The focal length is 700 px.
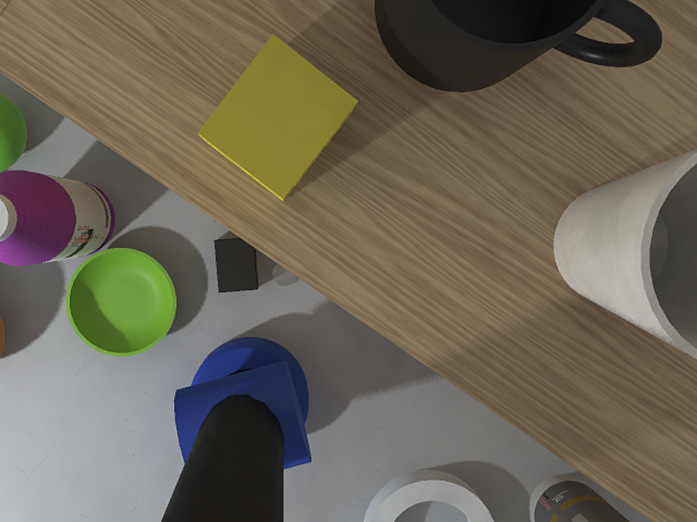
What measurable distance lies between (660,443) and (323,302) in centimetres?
30.1

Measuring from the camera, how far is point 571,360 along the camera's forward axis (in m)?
0.350

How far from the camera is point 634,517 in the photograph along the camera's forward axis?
0.630 meters

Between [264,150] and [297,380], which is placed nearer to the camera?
[264,150]

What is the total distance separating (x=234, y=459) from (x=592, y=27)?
272 millimetres

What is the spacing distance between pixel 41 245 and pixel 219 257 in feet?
0.512

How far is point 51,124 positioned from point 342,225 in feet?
1.143

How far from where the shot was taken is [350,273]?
0.337m

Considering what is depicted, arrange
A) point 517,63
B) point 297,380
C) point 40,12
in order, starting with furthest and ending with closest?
point 297,380, point 40,12, point 517,63

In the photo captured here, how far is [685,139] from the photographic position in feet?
1.143

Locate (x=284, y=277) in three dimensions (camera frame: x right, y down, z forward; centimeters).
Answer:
(-5.4, 1.4, 58.8)

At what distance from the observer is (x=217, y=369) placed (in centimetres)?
55.5

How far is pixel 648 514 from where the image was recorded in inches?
14.08

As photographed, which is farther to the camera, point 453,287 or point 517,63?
point 453,287

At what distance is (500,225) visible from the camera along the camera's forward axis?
0.343m

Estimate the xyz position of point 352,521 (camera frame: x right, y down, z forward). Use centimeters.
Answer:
(0.3, 22.6, 60.7)

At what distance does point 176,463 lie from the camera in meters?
0.591
